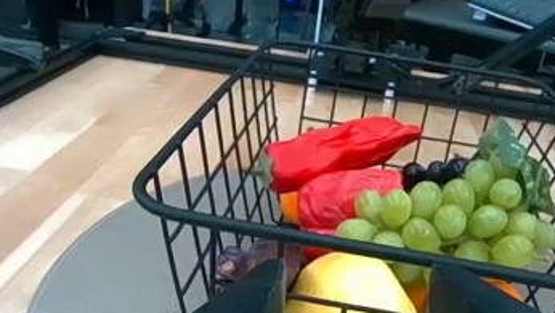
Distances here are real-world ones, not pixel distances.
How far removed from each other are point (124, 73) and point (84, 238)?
1.415ft

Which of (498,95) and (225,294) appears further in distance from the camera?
(498,95)

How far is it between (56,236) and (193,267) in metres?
0.11

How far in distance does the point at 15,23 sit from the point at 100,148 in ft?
10.45

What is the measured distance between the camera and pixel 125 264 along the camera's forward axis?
374 mm

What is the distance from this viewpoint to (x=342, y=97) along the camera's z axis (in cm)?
74.6

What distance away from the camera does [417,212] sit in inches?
11.50

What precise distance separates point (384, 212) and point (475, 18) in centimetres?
84.3

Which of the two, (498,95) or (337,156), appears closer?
(337,156)

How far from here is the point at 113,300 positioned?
1.105 ft

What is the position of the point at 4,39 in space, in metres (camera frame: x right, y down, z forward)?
(-1.666, -0.709, 3.338)

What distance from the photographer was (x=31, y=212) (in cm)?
42.4

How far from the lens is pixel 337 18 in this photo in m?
0.71

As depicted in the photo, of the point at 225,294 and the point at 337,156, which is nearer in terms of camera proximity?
the point at 225,294

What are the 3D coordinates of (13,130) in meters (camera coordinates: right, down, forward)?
(-0.272, -0.025, 0.557)

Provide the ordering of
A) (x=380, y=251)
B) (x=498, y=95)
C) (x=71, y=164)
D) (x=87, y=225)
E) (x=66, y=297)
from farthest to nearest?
(x=498, y=95)
(x=71, y=164)
(x=87, y=225)
(x=66, y=297)
(x=380, y=251)

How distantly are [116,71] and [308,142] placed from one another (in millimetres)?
493

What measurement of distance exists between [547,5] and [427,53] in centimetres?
28.2

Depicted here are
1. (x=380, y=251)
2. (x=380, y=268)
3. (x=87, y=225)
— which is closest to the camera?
(x=380, y=251)

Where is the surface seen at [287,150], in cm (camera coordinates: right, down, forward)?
(0.8, -0.4, 37.6)

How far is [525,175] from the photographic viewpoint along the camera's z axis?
11.35 inches

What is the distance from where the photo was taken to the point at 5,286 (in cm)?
34.0

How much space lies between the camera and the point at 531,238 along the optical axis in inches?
10.83
